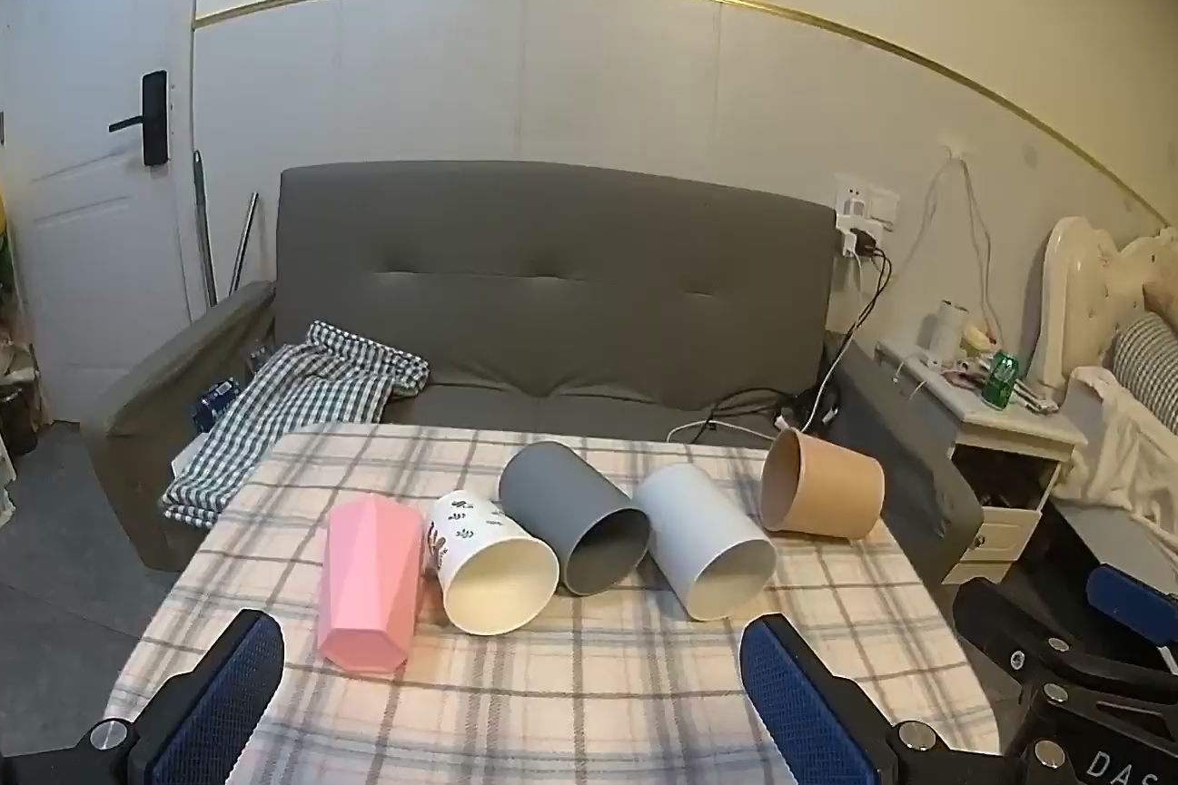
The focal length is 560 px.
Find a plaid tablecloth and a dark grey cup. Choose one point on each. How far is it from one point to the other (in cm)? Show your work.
Plaid tablecloth: pixel (532, 706), depth ≈ 29.0 cm
Dark grey cup: pixel (571, 516), depth ≈ 34.1 cm
Difference across the image ≈ 10.6 cm
Depth difference = 34.1 - 29.0 = 5.1 cm
Straight-line distance = √(difference across the image² + depth difference²) = √(10.6² + 5.1²) = 11.8 cm
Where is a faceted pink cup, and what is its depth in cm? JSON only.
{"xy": [370, 595], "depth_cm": 29.0}
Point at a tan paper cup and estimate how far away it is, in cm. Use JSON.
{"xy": [820, 493], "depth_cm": 38.4}
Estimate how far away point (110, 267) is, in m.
1.223
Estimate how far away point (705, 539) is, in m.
0.328
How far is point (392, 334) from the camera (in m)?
1.091
